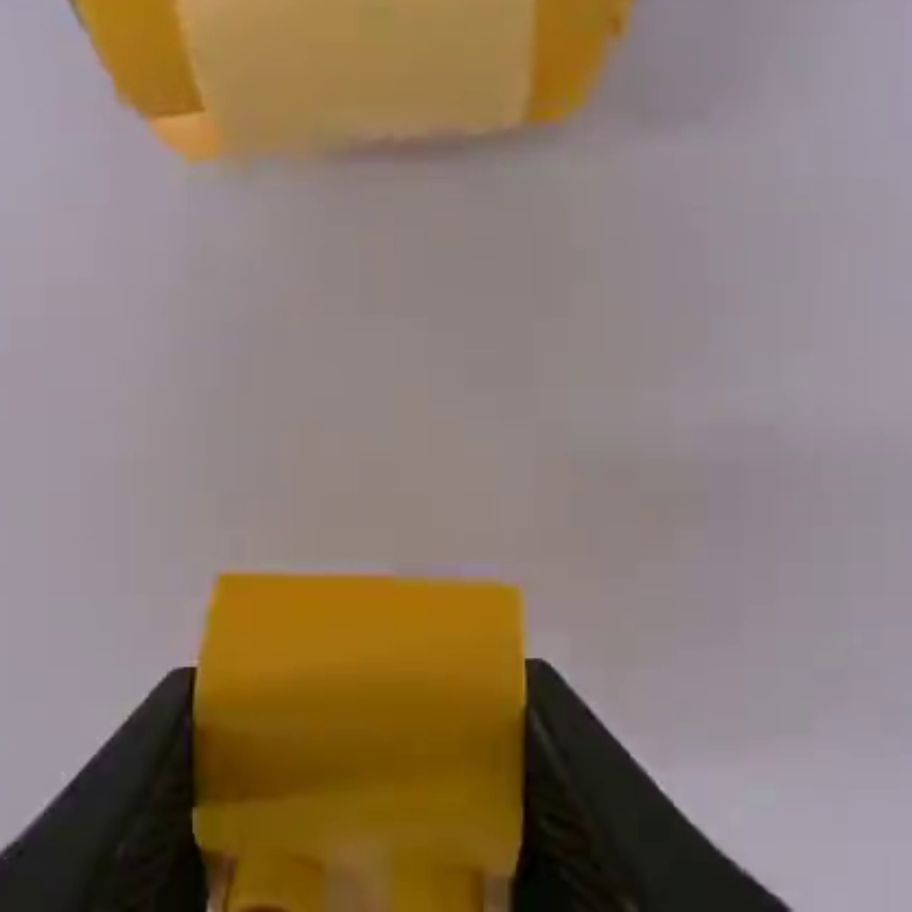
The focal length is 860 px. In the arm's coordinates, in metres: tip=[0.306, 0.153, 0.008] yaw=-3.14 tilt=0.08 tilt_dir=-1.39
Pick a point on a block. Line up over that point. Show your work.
Block: at (361, 716)
Spot straight below the gripper: (367, 711)
Gap right in the image ≈ 0.000 m
Gap up in the image ≈ 0.010 m
Image right, in the arm's axes = (cos(yaw), sin(yaw)) = (cos(-3.14), sin(-3.14)) = (-1.000, -0.002)
Image up, in the arm's axes = (-sin(yaw), cos(yaw)) = (0.002, -1.000)
Move = gap right × image right + gap up × image up = 0.000 × (-1.000, -0.002) + 0.010 × (0.002, -1.000) = (0.000, -0.010) m
New position = tip + move = (0.306, 0.153) + (0.000, -0.010) = (0.306, 0.143) m
Length of the move = √(0.000² + (-0.010)²) = 0.010 m
Lined up to begin with (within 0.02 m)? 0.010 < 0.02, so yes
